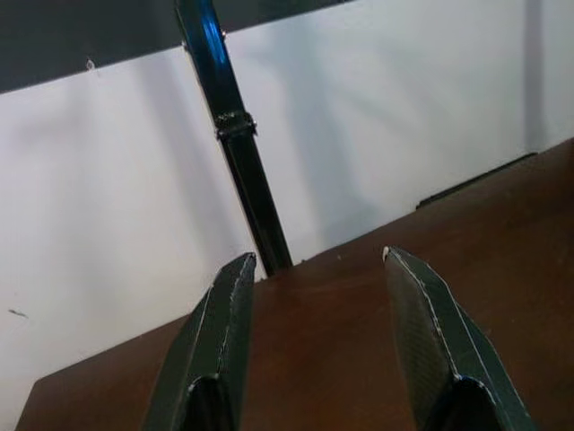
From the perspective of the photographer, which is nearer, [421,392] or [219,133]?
[421,392]

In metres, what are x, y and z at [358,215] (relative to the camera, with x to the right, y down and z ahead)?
(0.165, 0.004, 0.886)

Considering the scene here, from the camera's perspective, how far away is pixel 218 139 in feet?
1.740

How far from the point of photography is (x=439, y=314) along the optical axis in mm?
77

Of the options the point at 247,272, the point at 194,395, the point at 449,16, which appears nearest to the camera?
the point at 194,395

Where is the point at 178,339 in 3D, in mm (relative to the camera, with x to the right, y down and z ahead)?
(-23, 26, 76)

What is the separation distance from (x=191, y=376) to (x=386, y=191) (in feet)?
2.859

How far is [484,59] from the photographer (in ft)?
2.918

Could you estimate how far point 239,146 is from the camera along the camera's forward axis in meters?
0.544

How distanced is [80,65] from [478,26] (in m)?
0.848

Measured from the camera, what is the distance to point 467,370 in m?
0.066

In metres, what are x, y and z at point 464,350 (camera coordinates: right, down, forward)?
(0.034, 0.026, 0.070)

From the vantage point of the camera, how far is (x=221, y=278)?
93mm

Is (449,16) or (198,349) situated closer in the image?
(198,349)

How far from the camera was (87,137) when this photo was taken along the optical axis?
0.616m

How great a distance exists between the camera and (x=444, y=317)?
0.077 metres

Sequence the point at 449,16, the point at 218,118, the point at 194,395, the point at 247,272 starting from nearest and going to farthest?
the point at 194,395 < the point at 247,272 < the point at 218,118 < the point at 449,16

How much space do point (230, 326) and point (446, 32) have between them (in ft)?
3.086

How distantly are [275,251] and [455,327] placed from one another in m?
0.554

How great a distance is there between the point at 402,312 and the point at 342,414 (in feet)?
0.709

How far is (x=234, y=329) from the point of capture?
0.079 meters

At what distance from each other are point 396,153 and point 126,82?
59.9 centimetres
